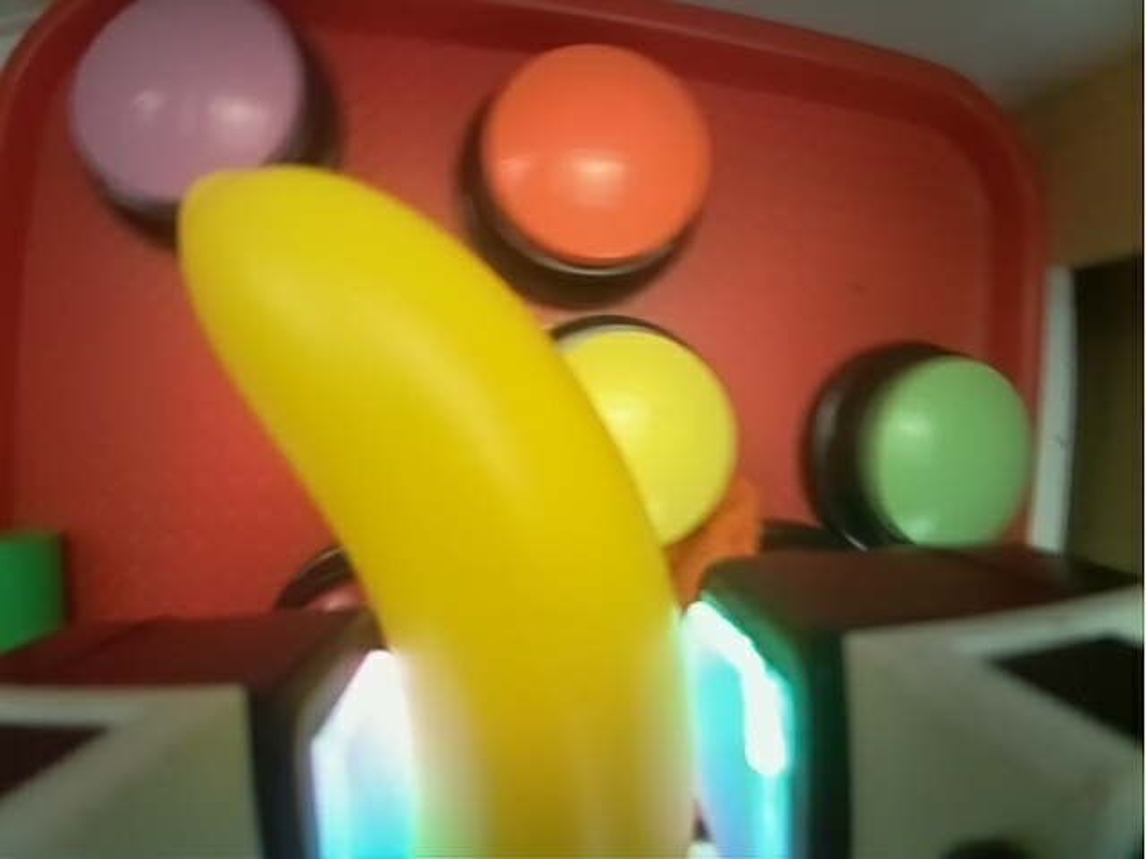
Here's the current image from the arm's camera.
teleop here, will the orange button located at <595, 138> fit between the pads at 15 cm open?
yes

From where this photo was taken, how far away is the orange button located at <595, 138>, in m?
The depth is 0.173 m.

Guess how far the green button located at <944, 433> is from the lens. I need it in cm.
20.4 cm.

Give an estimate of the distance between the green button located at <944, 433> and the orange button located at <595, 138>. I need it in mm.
Straight line: 158 mm.

